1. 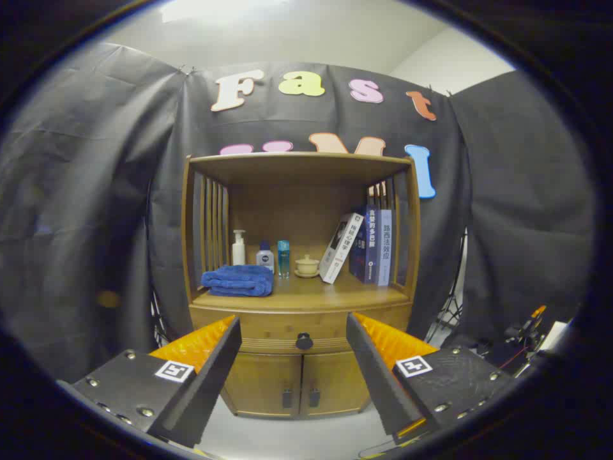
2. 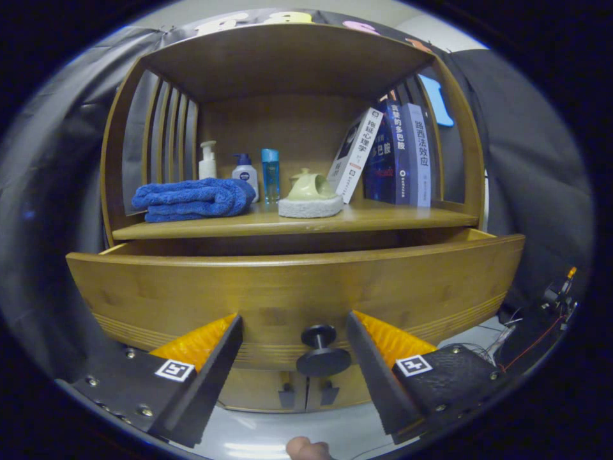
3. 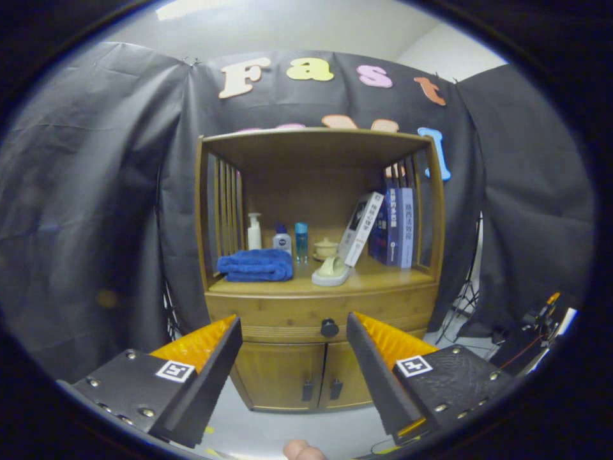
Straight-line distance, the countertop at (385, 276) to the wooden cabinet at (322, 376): thirty-six centimetres.
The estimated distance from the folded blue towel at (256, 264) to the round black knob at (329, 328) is twenty-three centimetres.
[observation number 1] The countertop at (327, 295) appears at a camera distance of fifty-two centimetres.
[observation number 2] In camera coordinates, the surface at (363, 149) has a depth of thirty-eight centimetres.
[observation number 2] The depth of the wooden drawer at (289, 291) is thirteen centimetres.
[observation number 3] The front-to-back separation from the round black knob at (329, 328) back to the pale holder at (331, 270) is seven centimetres.
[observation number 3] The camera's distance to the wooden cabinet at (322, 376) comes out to forty-three centimetres.
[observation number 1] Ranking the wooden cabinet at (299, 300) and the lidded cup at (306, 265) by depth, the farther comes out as the lidded cup.
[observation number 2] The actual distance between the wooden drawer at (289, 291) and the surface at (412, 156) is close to thirty-nine centimetres.
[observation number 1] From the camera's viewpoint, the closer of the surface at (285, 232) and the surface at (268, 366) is the surface at (268, 366).
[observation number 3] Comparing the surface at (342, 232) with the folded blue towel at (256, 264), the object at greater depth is the surface at (342, 232).
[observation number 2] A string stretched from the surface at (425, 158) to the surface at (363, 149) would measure thirteen centimetres.
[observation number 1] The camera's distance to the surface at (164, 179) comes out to seventy-two centimetres.
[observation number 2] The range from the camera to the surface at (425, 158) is thirty-five centimetres.
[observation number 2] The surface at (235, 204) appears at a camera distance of twenty-seven centimetres.
